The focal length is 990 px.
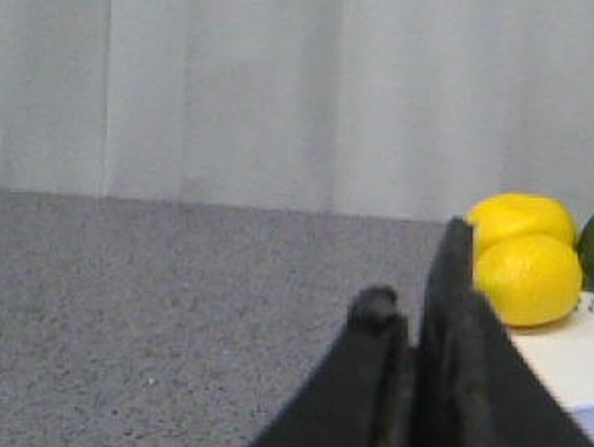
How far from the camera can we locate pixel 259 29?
2.589 feet

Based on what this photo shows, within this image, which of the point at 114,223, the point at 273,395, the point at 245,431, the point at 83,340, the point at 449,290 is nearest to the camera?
the point at 449,290

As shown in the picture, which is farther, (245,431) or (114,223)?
(114,223)

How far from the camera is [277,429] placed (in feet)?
0.289

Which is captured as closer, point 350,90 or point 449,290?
point 449,290

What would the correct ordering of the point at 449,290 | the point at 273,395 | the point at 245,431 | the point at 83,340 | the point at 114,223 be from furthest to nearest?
the point at 114,223 → the point at 83,340 → the point at 273,395 → the point at 245,431 → the point at 449,290

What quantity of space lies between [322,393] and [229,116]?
726mm

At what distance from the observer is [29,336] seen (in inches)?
22.85

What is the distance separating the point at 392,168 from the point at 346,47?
10.8 cm

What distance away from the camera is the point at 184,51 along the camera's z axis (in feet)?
2.610

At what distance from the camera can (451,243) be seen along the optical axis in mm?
132

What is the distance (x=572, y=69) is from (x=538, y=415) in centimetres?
72.9

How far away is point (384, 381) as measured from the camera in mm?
100

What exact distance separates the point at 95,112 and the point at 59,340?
11.37 inches

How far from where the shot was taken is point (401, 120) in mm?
806

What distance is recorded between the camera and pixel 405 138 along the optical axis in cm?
81.1

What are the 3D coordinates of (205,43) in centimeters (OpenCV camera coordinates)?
(-7.3, -14.3, 79.4)

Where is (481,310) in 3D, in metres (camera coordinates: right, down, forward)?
(0.021, 0.010, 0.111)

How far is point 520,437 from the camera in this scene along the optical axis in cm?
8.4

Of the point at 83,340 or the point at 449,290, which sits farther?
the point at 83,340

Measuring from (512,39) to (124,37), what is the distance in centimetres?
30.7

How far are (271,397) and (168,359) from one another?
0.070 metres

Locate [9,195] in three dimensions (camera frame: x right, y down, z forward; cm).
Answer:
(-22.7, -2.5, 83.7)
